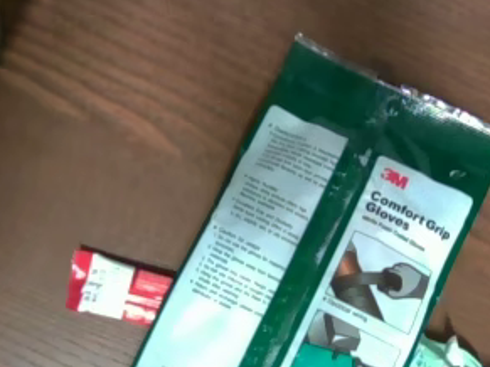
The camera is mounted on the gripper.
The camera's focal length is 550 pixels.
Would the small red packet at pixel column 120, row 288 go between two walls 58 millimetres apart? yes
